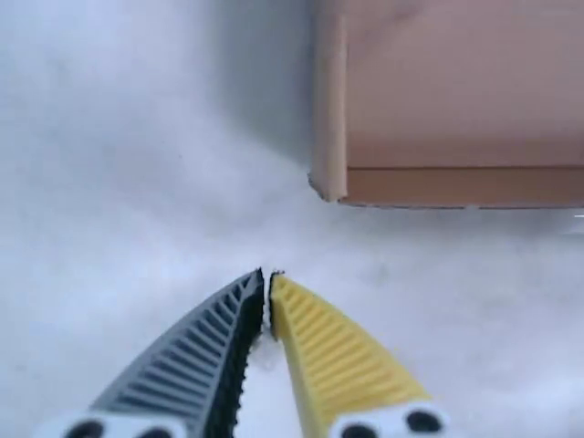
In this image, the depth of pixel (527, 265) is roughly 17 cm.
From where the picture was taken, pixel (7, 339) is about 17 cm away.
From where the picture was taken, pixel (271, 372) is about 17 cm away.
